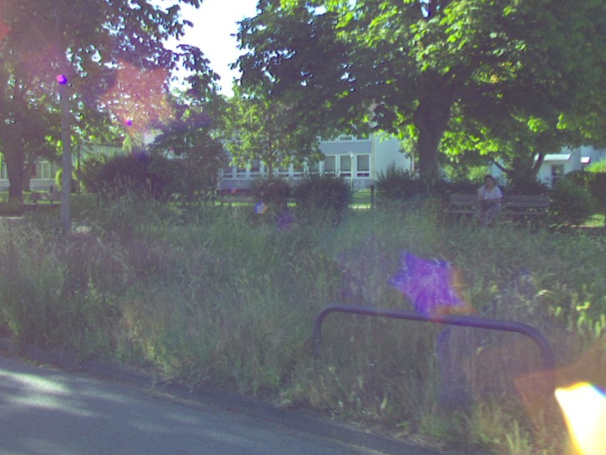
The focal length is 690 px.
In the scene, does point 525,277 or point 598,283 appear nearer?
point 598,283

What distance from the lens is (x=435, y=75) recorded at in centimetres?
1573

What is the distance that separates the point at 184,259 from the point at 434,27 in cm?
819

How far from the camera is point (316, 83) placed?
59.2 feet

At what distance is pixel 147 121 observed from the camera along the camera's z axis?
2341 inches

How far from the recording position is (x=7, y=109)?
78.6ft

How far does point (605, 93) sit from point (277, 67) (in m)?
7.43

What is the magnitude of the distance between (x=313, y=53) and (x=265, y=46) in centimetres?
121

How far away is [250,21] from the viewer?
1676 cm

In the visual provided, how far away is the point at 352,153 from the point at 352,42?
55401mm

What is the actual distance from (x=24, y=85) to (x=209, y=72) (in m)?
16.3

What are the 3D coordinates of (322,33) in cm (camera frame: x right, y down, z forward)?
(45, -436, 1588)

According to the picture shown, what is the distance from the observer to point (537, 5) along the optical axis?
12.9m

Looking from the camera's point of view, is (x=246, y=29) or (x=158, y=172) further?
(x=158, y=172)

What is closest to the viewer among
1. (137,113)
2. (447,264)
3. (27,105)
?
(447,264)

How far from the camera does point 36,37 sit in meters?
10.6

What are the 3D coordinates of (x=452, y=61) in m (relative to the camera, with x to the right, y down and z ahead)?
(2.75, -3.04, 13.27)

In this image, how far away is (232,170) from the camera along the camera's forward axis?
2109 cm

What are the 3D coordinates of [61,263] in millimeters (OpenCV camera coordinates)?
(-2970, 446, 8192)

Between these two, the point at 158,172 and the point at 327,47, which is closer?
the point at 327,47

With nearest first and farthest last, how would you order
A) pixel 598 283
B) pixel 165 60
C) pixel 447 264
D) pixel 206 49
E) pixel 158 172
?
pixel 598 283, pixel 447 264, pixel 165 60, pixel 206 49, pixel 158 172

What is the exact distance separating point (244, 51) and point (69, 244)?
29.8ft

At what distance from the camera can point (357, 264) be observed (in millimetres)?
7574
